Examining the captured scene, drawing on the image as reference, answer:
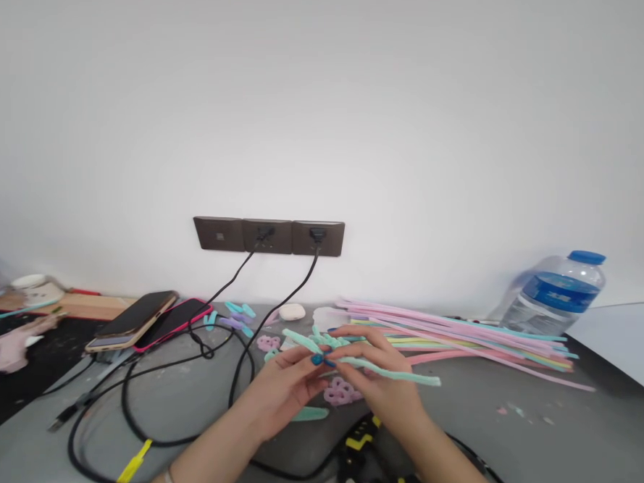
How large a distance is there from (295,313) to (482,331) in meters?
0.308

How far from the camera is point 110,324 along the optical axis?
1.322 ft

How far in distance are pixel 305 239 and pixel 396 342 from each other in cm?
27.1

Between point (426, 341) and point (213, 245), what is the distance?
42.2 cm

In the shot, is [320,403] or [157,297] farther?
[157,297]

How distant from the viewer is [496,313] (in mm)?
477

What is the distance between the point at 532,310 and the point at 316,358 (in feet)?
1.251

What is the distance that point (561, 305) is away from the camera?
373 mm

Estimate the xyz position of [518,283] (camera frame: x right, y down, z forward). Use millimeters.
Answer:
(339, 99, 437)

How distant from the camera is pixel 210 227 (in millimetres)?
370

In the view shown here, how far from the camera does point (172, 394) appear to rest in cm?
28.9

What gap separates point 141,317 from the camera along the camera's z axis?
422 millimetres

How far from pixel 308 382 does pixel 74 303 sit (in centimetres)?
58.4

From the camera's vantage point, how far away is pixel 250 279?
1.479 ft

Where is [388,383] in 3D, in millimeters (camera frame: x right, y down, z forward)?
(66, 194, 238)

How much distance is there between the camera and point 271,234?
37.8 centimetres

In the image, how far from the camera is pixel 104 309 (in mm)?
439

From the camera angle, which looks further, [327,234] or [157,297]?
[157,297]

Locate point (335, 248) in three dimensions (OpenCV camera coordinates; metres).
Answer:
(0.019, 0.017, 0.384)

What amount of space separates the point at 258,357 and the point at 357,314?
0.639 feet
